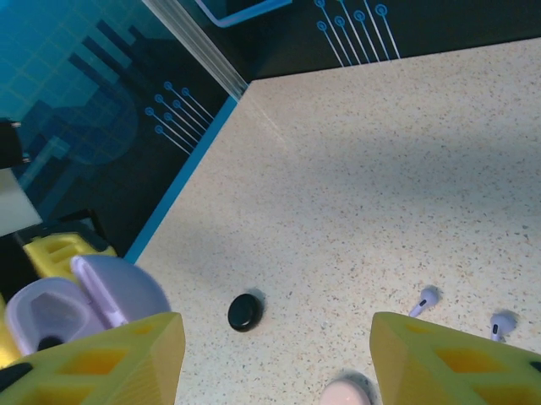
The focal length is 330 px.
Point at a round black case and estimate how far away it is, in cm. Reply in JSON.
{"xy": [243, 311], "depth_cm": 42.2}
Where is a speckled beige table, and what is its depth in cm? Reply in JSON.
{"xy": [355, 152], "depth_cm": 47.7}
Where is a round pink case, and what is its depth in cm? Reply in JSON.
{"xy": [347, 392], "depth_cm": 30.5}
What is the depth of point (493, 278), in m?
0.297
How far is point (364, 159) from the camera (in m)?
0.461
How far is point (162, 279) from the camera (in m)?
0.595
